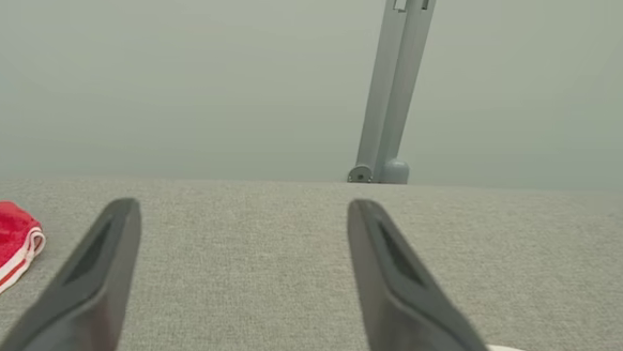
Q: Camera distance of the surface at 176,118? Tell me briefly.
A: The depth at the surface at 176,118 is 28.5 inches.
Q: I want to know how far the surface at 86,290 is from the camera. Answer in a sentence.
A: In camera coordinates, the surface at 86,290 has a depth of 3.0 inches.
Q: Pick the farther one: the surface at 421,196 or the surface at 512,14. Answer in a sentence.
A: Depth comparison of the surface at 421,196 and the surface at 512,14: the farther is the surface at 512,14.
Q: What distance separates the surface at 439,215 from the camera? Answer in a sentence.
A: The camera is separated from the surface at 439,215 by 17.8 inches.
